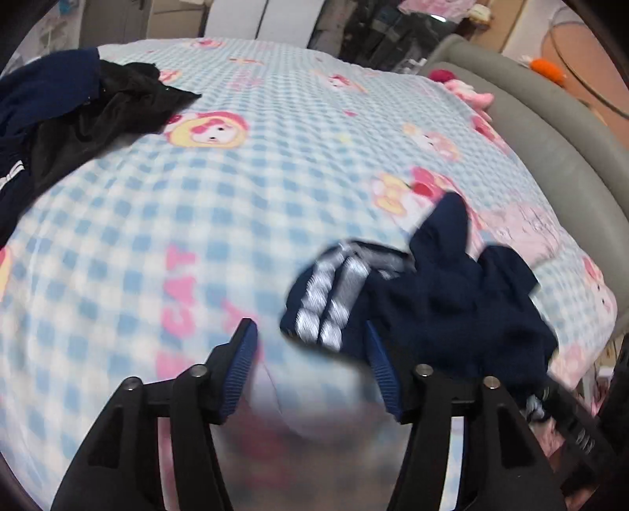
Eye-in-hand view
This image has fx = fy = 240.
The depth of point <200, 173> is eighteen centimetres.
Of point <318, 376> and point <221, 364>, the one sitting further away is point <318, 376>.
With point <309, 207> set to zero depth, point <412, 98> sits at forty-two centimetres.
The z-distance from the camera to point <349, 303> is thirteen centimetres.
